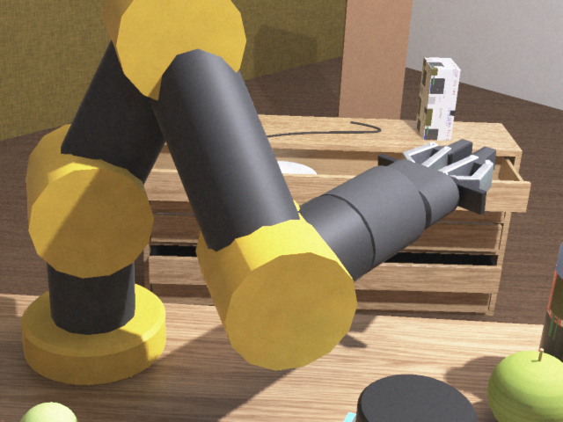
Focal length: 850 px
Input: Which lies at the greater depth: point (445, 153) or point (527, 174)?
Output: point (527, 174)
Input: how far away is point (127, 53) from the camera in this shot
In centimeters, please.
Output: 58.5cm
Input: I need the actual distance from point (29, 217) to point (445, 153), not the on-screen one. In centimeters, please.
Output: 35.2cm
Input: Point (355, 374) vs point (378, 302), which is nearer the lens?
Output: point (355, 374)
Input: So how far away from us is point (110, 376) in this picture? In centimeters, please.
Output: 68.2cm
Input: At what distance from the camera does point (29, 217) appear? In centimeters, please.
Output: 62.5cm
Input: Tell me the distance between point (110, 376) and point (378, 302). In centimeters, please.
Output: 141.5cm
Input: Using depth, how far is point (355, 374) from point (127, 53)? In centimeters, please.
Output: 32.5cm
